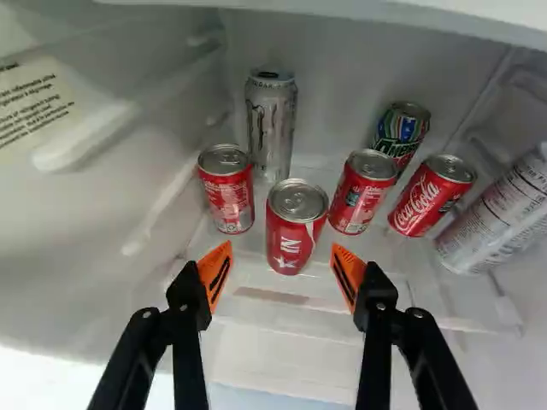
Operator: Judging from the image, how far is pixel column 442, row 12 from the larger silver can at column 496, row 214? Answer in cm. Tell me briefly.
Robot: Straight line: 21.6 cm.
Operator: How far back from the lens is the red can at column 291, row 243? Answer in cm. Tell me briefly.
Robot: About 18.8 cm from the camera.
Operator: Checking: how far is the tall silver can at column 271, row 124 from my camera right now? Answer in cm. Tell me briefly.
Robot: 25.4 cm from the camera.
Operator: Quick one: depth of the larger silver can at column 496, row 214? Answer in cm. Tell me briefly.
Robot: 19.2 cm.
Operator: Pixel column 293, row 191 and pixel column 196, row 138: which is further from the camera? Answer in a sentence.
Robot: It would be pixel column 196, row 138.
Operator: in the picture how much farther away the green-blue can at column 400, row 132 is than pixel column 442, row 12
Answer in cm. Tell me briefly.
Robot: 21.8 cm farther.
